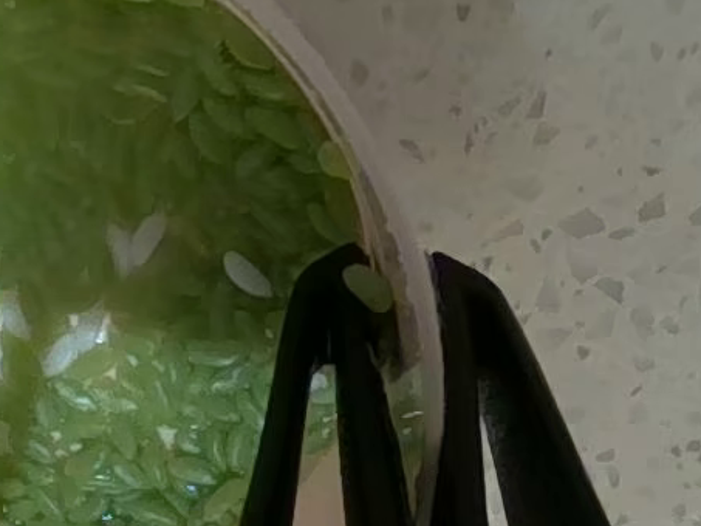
* **distance from camera to the surface at (x=109, y=427) (centimetres):** 15
* **distance from camera to the surface at (x=106, y=314) (centimetres):** 15
* **lens-to-surface at (x=206, y=413) distance (centimetres):** 15
* **Euclidean the surface at (x=106, y=314)–the surface at (x=143, y=132) (centimetres):** 3
